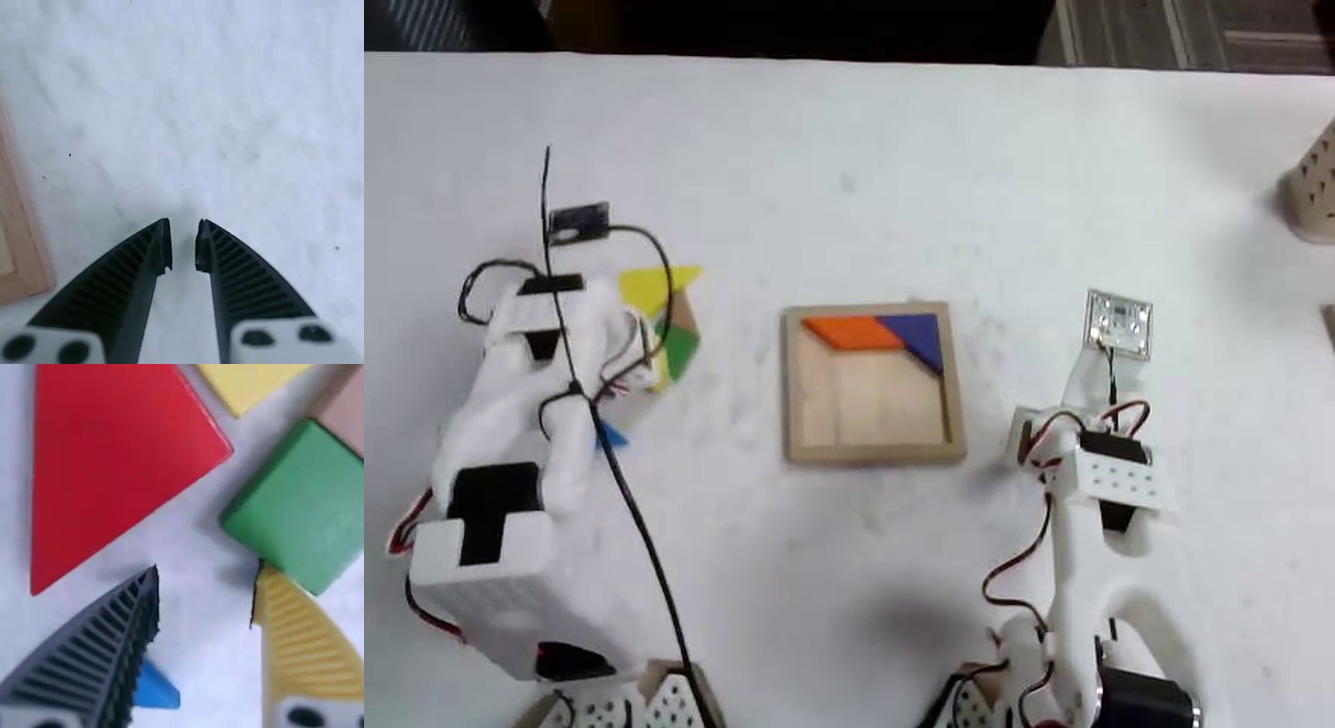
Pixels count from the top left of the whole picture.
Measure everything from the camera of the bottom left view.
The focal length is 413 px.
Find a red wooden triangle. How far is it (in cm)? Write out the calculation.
Location: (105, 445)
Edge pixels: (34, 440), (229, 444)
Apparent size = √((229 - 34)² + (444 - 440)²) = 195 px
Physical size ≈ 4.8 cm
Distance = focal length × physical size / apparent size = 413 × 4.8 / 195 = 10.2 cm
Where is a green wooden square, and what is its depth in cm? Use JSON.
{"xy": [316, 503], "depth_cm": 10.5}
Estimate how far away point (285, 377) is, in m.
0.10
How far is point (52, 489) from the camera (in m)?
0.11
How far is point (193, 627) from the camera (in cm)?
12.9
